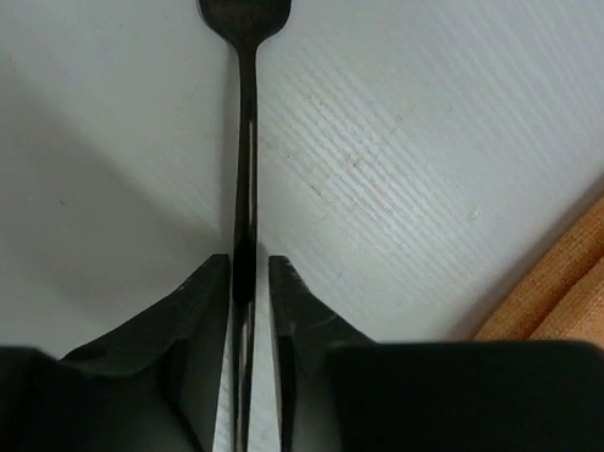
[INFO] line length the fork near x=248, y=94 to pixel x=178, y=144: 0.025 m.
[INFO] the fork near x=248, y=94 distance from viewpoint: 0.137 m.
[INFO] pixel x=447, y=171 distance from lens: 0.166 m.
